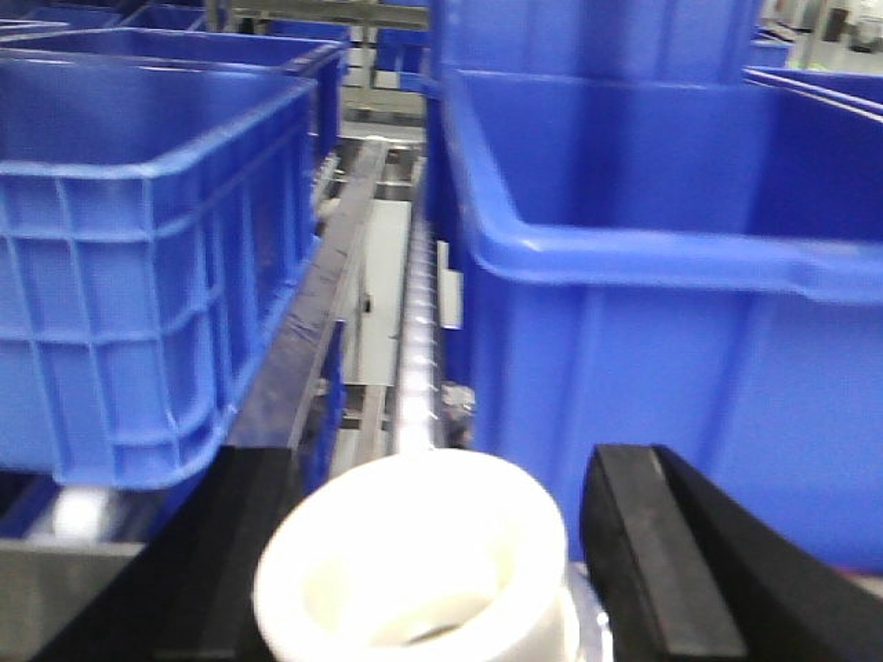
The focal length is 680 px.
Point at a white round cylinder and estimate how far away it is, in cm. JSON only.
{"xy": [428, 557], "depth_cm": 10.8}
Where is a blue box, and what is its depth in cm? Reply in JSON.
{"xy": [157, 240], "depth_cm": 31.3}
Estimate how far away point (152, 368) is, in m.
0.338
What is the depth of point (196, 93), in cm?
66.8
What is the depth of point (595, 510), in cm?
10.5
